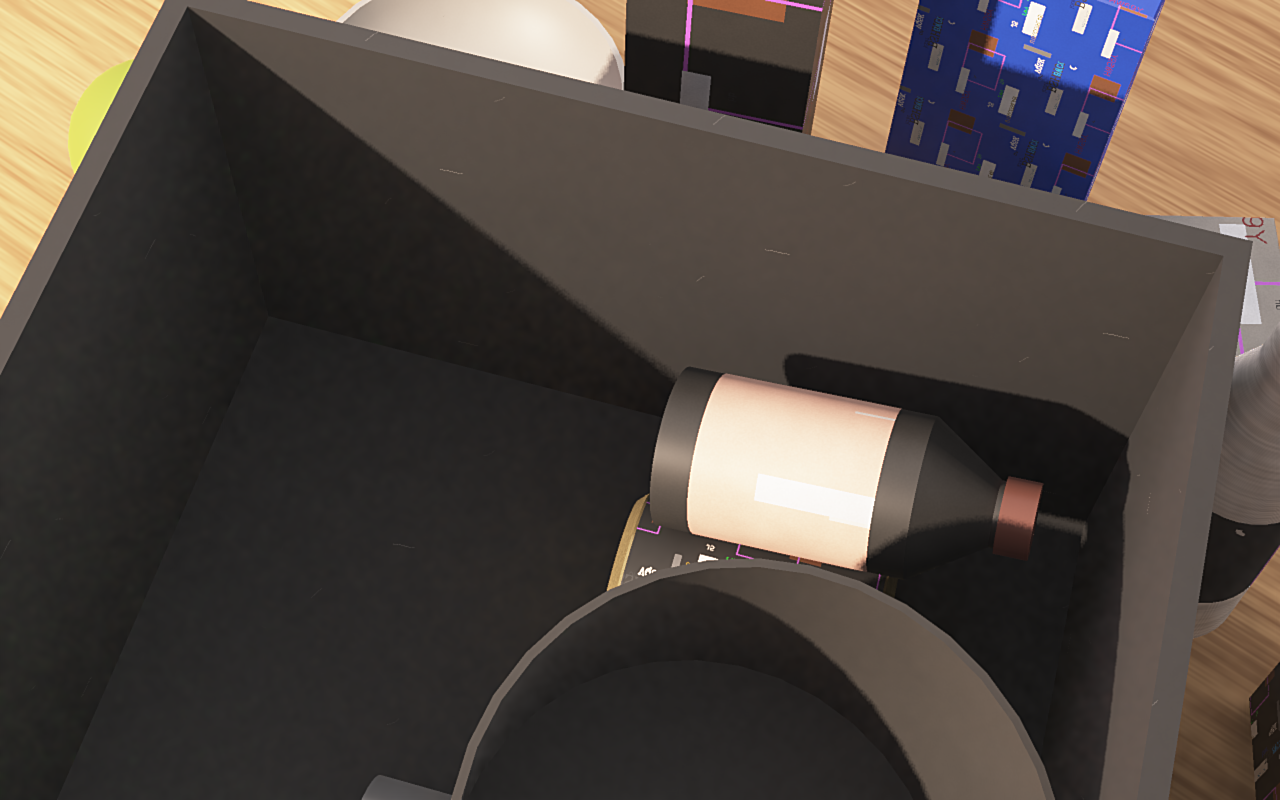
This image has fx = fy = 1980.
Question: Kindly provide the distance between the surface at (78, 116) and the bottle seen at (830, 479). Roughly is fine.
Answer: From the surface at (78, 116) to the bottle seen at (830, 479) it is 40 centimeters.

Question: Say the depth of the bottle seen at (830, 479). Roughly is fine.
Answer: The bottle seen at (830, 479) lies at roughly 73 centimeters from the camera.

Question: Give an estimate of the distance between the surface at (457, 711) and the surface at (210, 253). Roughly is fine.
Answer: As the crow flies, the surface at (457, 711) to the surface at (210, 253) is 22 centimeters.

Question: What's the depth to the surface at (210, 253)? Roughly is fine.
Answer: In this image, the depth of the surface at (210, 253) is roughly 82 centimeters.

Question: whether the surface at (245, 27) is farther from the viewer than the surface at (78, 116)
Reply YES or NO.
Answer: NO.

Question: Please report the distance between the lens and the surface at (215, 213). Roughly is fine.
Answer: In camera coordinates, the surface at (215, 213) has a depth of 81 centimeters.

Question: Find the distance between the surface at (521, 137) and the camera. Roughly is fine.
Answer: The camera is separated from the surface at (521, 137) by 74 centimeters.

